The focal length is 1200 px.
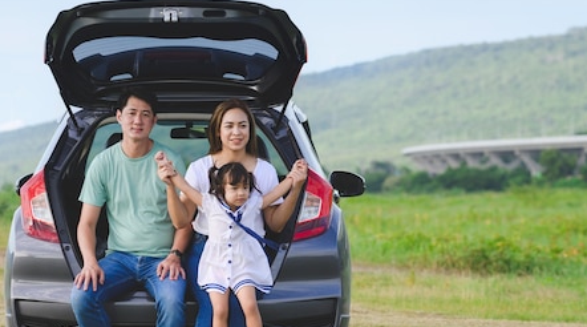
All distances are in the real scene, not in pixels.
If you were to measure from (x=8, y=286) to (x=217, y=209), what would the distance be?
113 cm

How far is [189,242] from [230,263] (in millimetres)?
379

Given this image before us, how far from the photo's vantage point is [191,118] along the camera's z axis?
22.1 ft

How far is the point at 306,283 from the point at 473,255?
44.3 ft

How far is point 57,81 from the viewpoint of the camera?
6434mm

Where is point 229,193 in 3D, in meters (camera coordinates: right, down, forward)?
(-0.32, 0.15, 5.96)

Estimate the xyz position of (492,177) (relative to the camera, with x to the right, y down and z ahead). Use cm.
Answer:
(1216, 85, 7350)

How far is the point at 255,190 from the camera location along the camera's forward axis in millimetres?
6101

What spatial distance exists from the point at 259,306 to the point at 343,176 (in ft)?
3.68

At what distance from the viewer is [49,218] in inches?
238

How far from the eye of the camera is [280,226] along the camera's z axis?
20.0 feet

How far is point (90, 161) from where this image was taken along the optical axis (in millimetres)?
6897

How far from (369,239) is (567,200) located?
21.9 metres

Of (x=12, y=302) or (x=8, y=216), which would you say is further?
(x=8, y=216)

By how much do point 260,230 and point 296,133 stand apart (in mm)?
663

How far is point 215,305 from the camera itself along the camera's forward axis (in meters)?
5.89

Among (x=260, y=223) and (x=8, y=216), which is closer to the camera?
(x=260, y=223)

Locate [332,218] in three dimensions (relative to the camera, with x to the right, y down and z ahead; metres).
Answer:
(0.21, 0.29, 6.30)

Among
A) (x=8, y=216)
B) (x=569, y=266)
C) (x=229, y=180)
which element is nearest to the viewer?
(x=229, y=180)

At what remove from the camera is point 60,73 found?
6.39 meters

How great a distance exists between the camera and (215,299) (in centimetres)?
590

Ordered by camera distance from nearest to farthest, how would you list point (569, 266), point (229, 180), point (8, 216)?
point (229, 180)
point (569, 266)
point (8, 216)

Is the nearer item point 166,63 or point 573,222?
point 166,63
